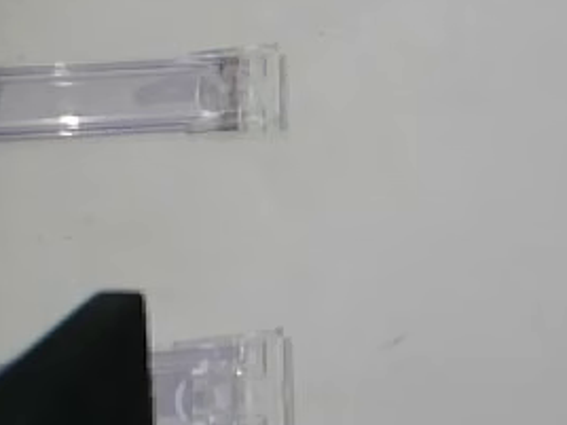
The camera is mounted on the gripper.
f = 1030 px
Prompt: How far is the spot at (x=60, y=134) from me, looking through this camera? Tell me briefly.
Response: About 370 mm.

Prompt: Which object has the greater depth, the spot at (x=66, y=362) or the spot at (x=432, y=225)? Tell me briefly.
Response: Farther: the spot at (x=432, y=225)

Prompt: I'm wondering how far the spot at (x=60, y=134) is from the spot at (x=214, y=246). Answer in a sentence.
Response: The distance is about 73 mm.

